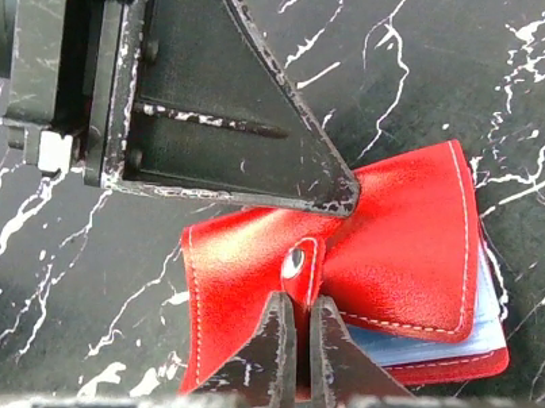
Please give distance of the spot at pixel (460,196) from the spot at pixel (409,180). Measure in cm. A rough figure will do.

Around 2 centimetres.

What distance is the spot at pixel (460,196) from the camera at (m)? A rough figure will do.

Looks like 0.16 metres.

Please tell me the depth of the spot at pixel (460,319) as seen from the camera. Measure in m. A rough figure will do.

Estimated at 0.14 metres.

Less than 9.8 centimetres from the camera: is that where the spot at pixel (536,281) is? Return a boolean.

false

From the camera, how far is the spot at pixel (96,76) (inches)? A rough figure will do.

Looks like 5 inches.

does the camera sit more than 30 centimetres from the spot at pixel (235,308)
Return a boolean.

false

